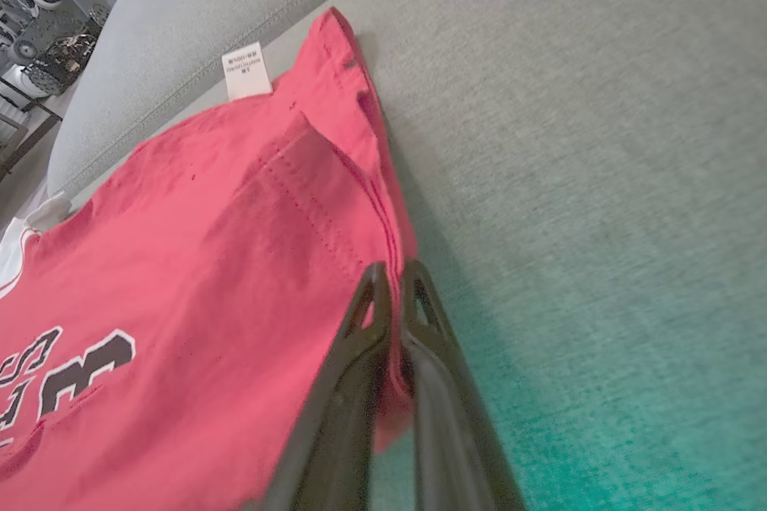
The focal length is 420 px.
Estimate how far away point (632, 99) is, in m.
0.134
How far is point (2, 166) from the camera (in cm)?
218.2
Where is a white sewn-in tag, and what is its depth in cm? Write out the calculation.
Pixel: (245, 70)
Endpoints: (224, 75), (266, 66)
Size in the image = √((266 − 224)² + (75 − 66)²) = 43 px
Physical size ≈ 2.7 cm
Depth = focal length × physical size ÷ size in the image = 420 × 2.7 ÷ 43 = 26.4 cm
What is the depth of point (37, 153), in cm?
214.9
